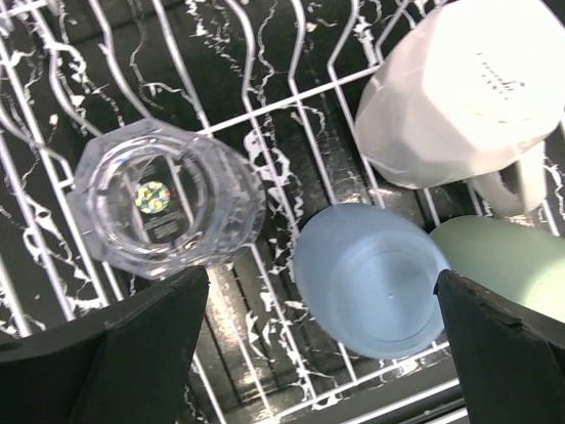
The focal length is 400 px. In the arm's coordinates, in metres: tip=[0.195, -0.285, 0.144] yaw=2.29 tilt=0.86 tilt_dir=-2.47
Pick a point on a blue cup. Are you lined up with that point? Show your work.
Blue cup: pixel (366, 267)
Where the gripper would land if lowered vertically: (322, 276)
Offset right in the image ≈ 0.017 m
Offset up in the image ≈ 0.004 m
Image right, in the arm's axes = (cos(yaw), sin(yaw)) = (cos(2.29), sin(2.29)) = (-0.659, 0.752)
Image up, in the arm's axes = (-sin(yaw), cos(yaw)) = (-0.752, -0.659)
Move = offset right × image right + offset up × image up = 0.017 × (-0.659, 0.752) + 0.004 × (-0.752, -0.659) = (-0.014, 0.010) m
Goal = tip + move = (0.195, -0.285) + (-0.014, 0.010) = (0.181, -0.275) m
Length of the move = √((-0.014)² + 0.010²) = 0.017 m
Lined up (within 0.02 m)? 0.017 < 0.02, so yes
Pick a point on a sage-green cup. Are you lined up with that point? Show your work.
Sage-green cup: pixel (533, 267)
Where the gripper would land if lowered vertically: (322, 276)
Offset right in the image ≈ 0.090 m
Offset up in the image ≈ 0.004 m
Image right, in the arm's axes = (cos(yaw), sin(yaw)) = (cos(2.29), sin(2.29)) = (-0.659, 0.752)
Image up, in the arm's axes = (-sin(yaw), cos(yaw)) = (-0.752, -0.659)
Move = offset right × image right + offset up × image up = 0.090 × (-0.659, 0.752) + 0.004 × (-0.752, -0.659) = (-0.062, 0.065) m
Goal = tip + move = (0.195, -0.285) + (-0.062, 0.065) = (0.133, -0.220) m
Length of the move = √((-0.062)² + 0.065²) = 0.090 m
Lined up (within 0.02 m)? 0.090 ≥ 0.02, so no
